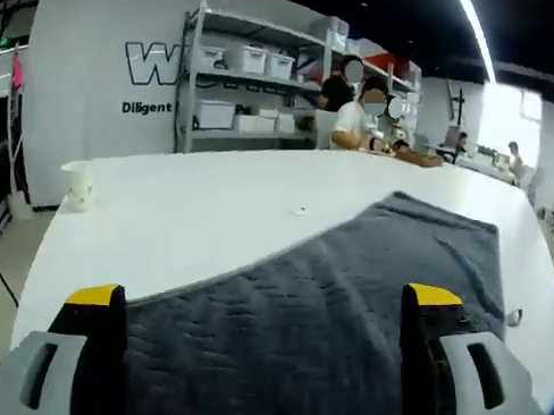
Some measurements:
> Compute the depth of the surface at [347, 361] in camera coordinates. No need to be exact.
17 centimetres.
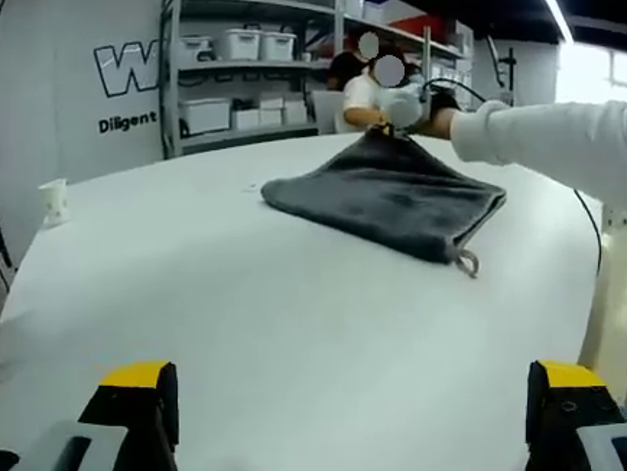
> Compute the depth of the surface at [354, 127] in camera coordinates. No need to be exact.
184 centimetres.
